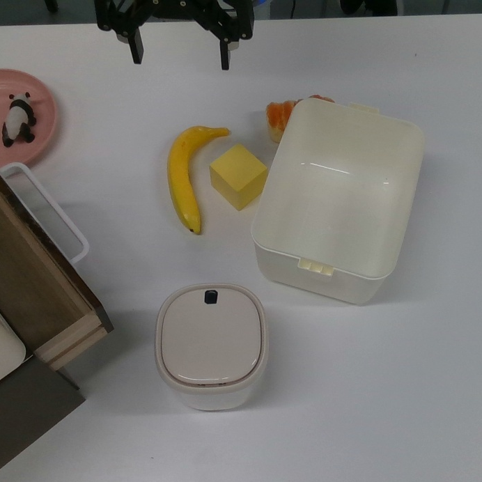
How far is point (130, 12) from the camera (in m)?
0.616
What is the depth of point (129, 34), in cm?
61.7
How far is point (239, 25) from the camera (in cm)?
59.7
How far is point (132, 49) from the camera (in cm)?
63.5
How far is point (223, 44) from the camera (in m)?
0.620
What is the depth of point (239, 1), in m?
0.572
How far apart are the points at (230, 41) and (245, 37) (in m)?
0.016
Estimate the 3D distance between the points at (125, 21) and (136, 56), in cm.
4.4
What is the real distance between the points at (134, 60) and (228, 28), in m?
0.109
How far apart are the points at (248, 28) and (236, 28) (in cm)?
1.2
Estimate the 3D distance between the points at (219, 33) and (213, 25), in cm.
1.4
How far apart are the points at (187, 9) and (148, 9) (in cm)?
3.8
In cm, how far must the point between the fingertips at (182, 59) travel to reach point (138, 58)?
4.5
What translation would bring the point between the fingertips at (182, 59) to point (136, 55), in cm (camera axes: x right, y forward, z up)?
-4.5, -1.5, 0.0
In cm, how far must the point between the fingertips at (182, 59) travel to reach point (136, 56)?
4.8
